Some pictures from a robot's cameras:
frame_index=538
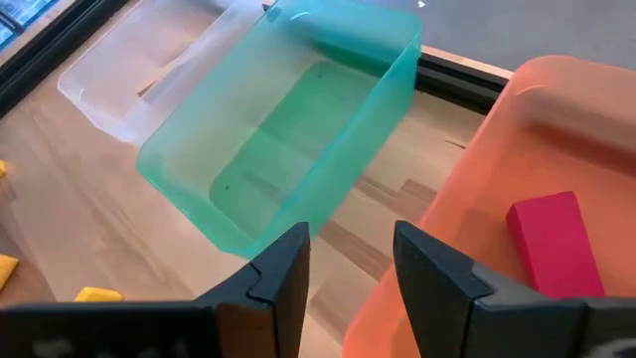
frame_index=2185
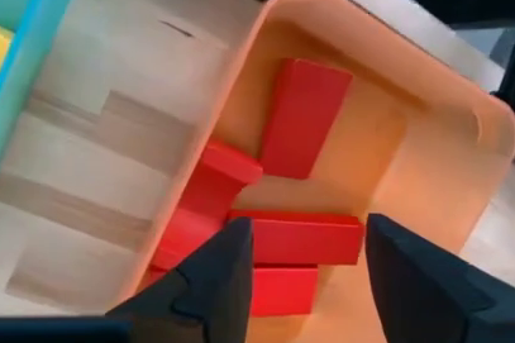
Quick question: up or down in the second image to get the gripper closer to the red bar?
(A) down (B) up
(B)
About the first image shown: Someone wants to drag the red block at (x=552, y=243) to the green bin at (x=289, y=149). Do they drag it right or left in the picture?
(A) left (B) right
(A)
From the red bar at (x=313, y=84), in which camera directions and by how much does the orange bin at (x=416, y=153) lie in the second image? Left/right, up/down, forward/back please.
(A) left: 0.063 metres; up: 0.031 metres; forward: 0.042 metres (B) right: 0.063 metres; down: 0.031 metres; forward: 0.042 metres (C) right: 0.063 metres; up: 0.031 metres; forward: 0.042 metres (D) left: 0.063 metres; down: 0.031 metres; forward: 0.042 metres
(B)
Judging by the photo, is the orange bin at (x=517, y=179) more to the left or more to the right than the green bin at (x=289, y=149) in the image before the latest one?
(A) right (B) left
(A)
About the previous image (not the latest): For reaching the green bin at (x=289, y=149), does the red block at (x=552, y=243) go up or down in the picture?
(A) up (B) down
(A)
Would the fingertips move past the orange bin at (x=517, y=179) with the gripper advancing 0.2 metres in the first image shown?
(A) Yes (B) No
(A)
